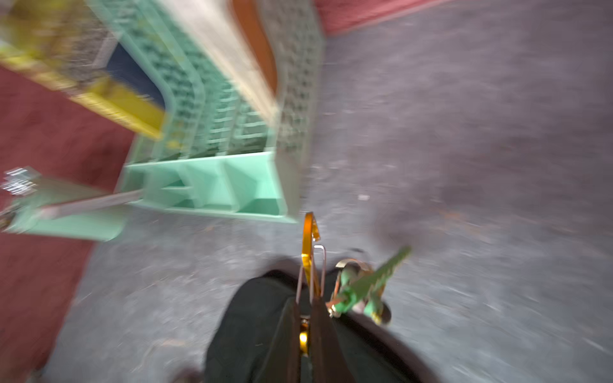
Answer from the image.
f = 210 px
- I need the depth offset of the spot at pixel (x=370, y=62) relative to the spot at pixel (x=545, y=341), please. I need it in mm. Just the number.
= 158
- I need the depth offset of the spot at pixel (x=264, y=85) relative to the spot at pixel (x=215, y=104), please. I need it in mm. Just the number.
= -140
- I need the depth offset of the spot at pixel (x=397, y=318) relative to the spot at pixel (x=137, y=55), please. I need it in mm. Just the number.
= -118
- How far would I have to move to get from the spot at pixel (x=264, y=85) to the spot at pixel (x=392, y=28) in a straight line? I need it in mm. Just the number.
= 240
